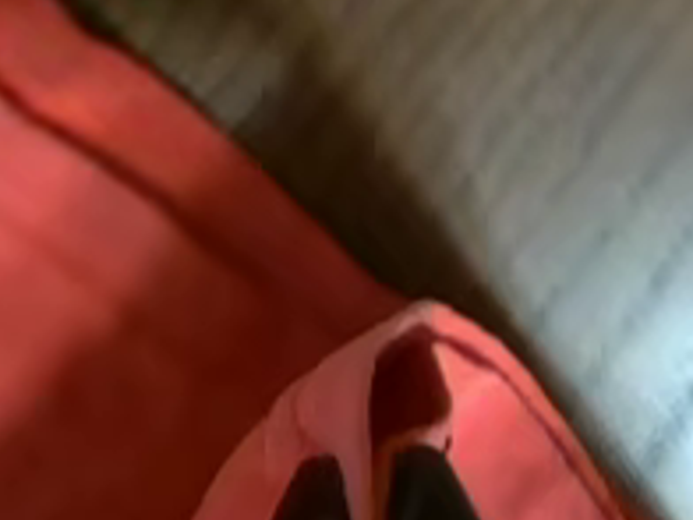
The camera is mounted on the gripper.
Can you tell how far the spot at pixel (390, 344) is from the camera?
Roughly 13.8 centimeters
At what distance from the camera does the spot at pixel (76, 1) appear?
Roughly 13.4 centimeters
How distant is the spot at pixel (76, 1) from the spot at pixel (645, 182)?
Roughly 7.1 centimeters
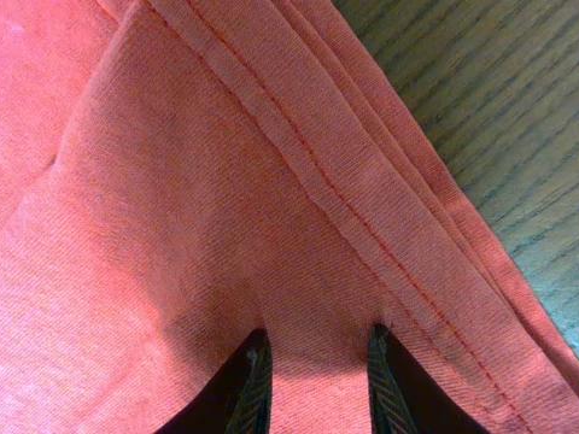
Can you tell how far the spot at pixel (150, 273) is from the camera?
Roughly 10.0 centimeters
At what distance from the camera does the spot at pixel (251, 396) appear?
Roughly 7.1 centimeters
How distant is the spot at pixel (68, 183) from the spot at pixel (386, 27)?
Roughly 8.2 centimeters
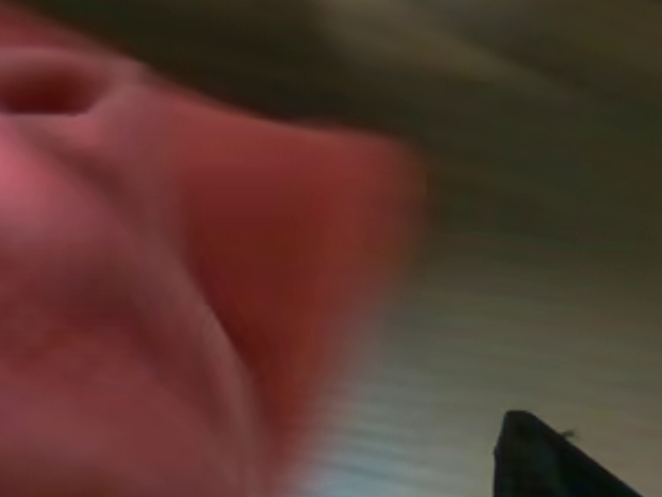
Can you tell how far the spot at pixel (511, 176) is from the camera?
Roughly 14.0 centimeters
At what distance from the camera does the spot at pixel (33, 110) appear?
Roughly 12.1 centimeters
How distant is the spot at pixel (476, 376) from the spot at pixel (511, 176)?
Roughly 3.7 centimeters
